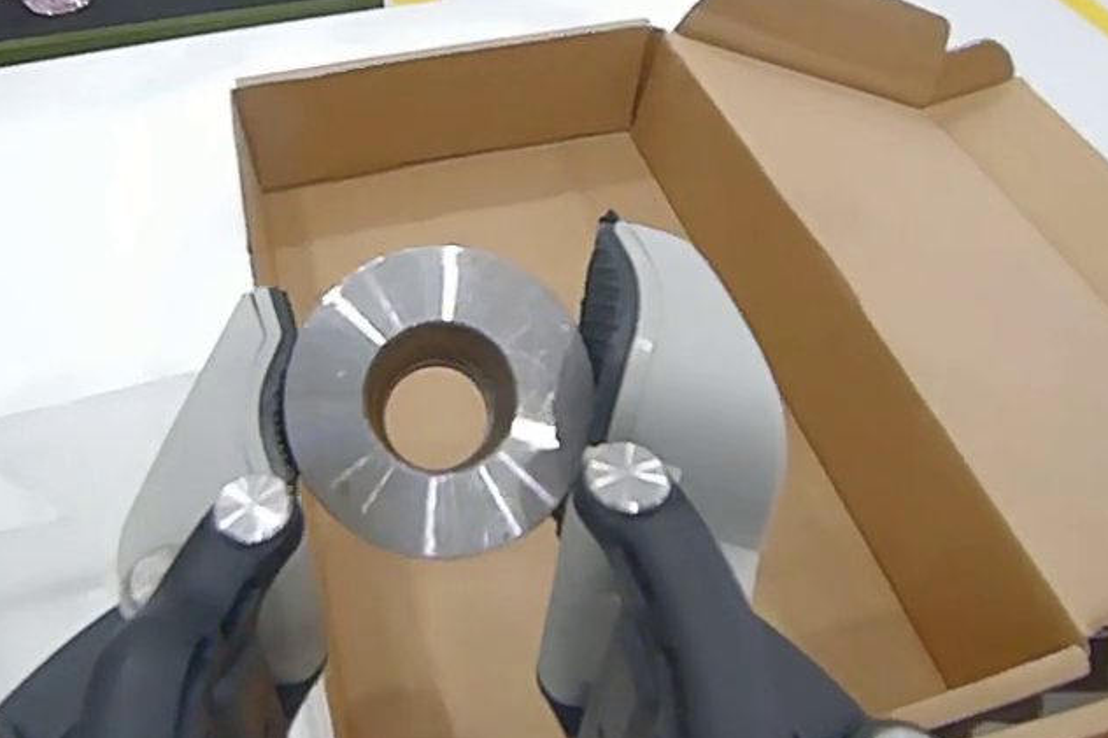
For a 2.5cm opening, is the metal disc narrow enough? no
For this image, determine the depth of the metal disc. The camera is 10.6cm from the metal disc.
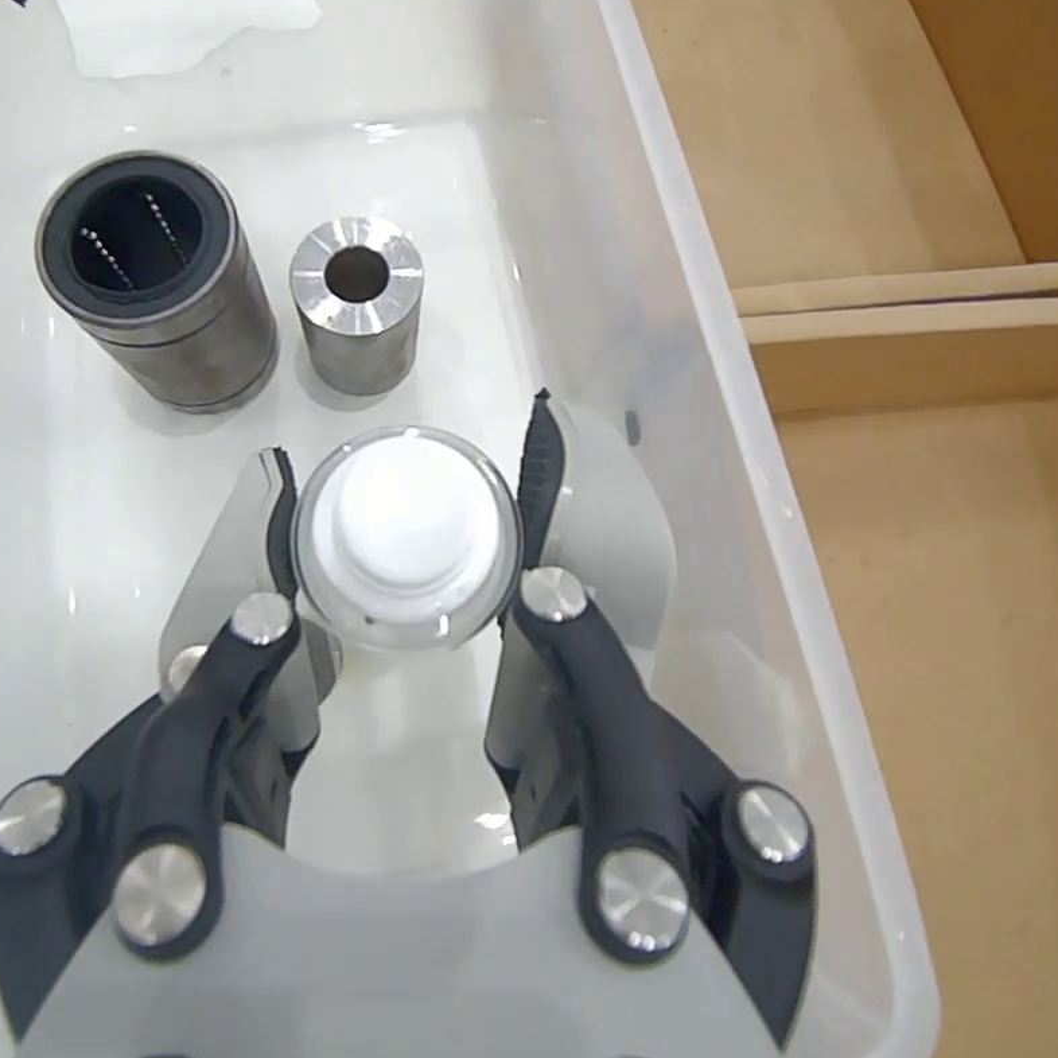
For a 3cm opening, is the linear bearing narrow enough? no
For this image, determine the depth of the steel sleeve. The camera is 18.3cm from the steel sleeve.
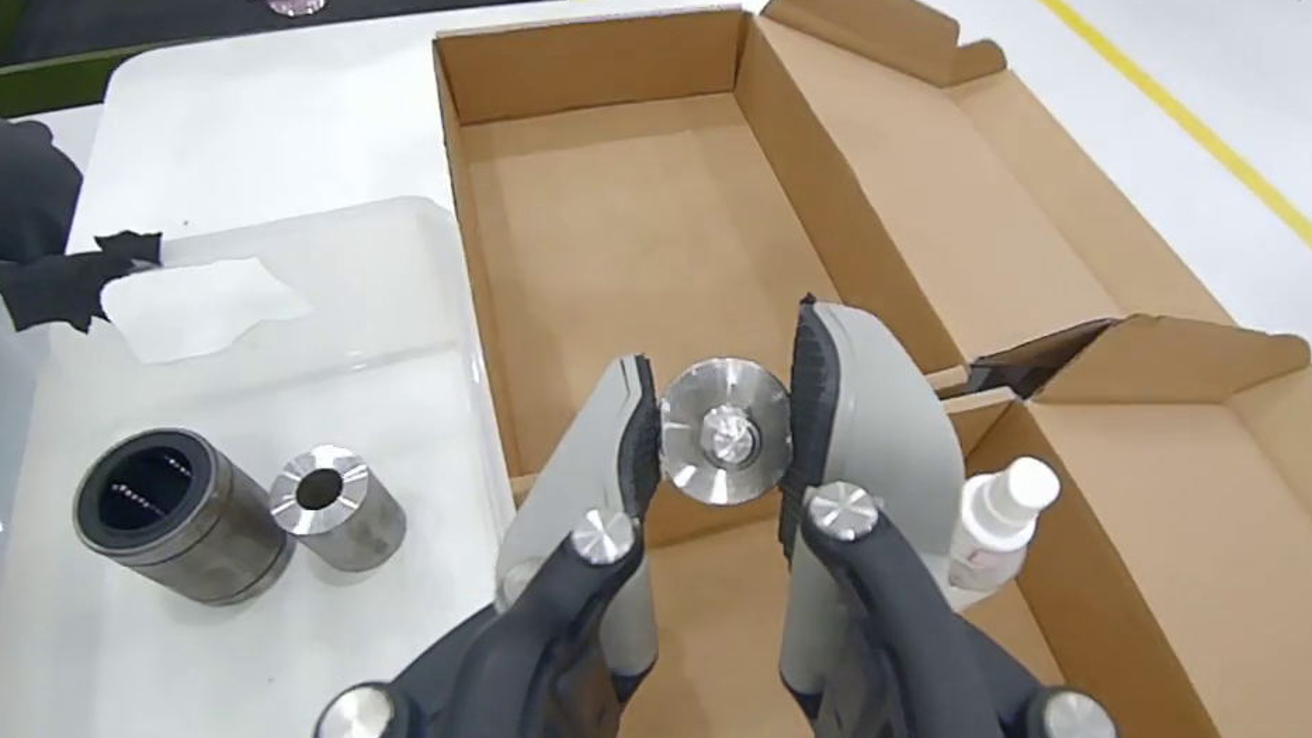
For this image, determine the depth of the smaller silver cylinder. The camera is 26.6cm from the smaller silver cylinder.
